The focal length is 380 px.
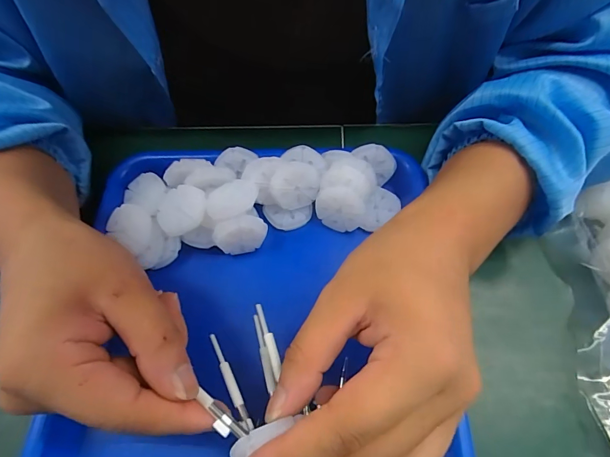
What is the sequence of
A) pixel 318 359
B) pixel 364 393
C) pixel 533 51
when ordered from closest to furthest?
pixel 364 393
pixel 318 359
pixel 533 51

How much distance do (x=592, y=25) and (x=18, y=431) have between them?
1.485 ft

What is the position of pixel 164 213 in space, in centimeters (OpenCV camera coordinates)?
(-10.2, -1.1, 27.6)

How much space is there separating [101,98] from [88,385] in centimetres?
25.9

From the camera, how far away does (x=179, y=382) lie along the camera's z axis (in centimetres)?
17.1

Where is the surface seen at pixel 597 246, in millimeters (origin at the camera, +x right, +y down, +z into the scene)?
(204, 13, 265)

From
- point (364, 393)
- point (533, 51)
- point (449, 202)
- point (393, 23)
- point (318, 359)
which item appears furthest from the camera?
point (533, 51)

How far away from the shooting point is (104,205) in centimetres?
29.1

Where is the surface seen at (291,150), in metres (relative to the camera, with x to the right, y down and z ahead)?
(-0.010, -0.059, 0.287)

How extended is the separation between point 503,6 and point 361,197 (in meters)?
0.147

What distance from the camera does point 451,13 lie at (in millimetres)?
252

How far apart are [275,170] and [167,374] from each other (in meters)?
0.158

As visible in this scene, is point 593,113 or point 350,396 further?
point 593,113

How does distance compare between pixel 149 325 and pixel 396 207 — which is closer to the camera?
pixel 149 325

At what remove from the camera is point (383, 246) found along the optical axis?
7.80 inches

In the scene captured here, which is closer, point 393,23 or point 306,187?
point 393,23

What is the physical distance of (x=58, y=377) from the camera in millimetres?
150

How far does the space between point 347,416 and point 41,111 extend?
0.933 feet

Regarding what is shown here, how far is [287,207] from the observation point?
11.43 inches

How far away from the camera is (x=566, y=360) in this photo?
0.806ft

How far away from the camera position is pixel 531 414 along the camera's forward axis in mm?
239

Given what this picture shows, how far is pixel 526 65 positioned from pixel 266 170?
0.646 feet

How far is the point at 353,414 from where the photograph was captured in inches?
5.63
